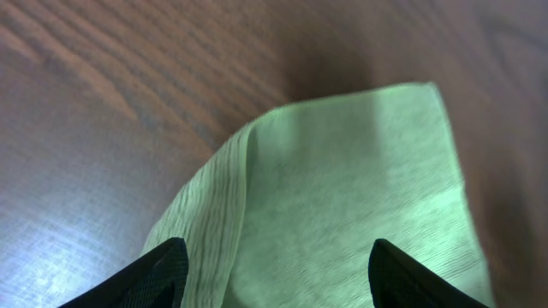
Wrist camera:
**Where is the cloth at (334,176) left-right relative to the gripper fingers, and how far?**
right 4.3 cm

**How far from the camera would you say the cloth at (334,176) is?**
20.5 cm

